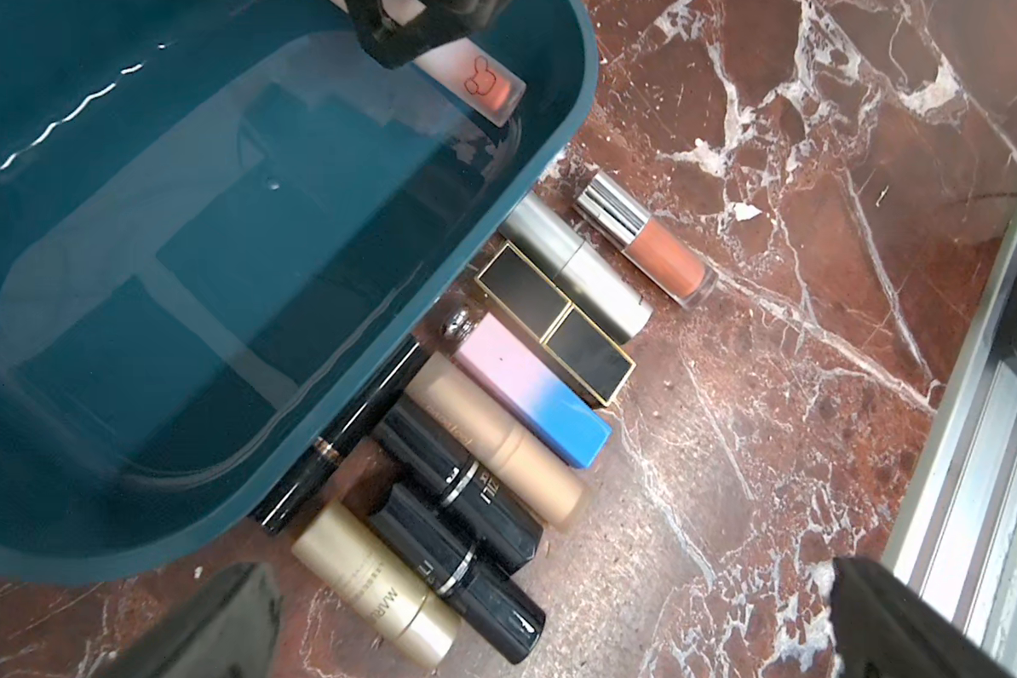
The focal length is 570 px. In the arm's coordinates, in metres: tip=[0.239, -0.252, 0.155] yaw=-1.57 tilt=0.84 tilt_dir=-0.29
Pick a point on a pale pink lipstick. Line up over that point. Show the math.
Pale pink lipstick: pixel (484, 88)
Going straight down, the gripper lands at: (444, 526)
Gap right in the picture: about 0.005 m
Gap up in the picture: about 0.165 m
Picture right, in the arm's axes = (cos(yaw), sin(yaw)) = (cos(-1.57), sin(-1.57)) = (0.001, -1.000)
Picture up, in the arm's axes = (-sin(yaw), cos(yaw)) = (1.000, 0.001)
Move = gap right * picture right + gap up * picture up = 0.005 * (0.001, -1.000) + 0.165 * (1.000, 0.001) = (0.165, -0.005) m
New position = tip + move = (0.239, -0.252) + (0.165, -0.005) = (0.404, -0.257) m
Length of the move = sqrt(0.165^2 + (-0.005)^2) = 0.165 m
Lined up already (within 0.02 m)? 0.165 >= 0.02, so no
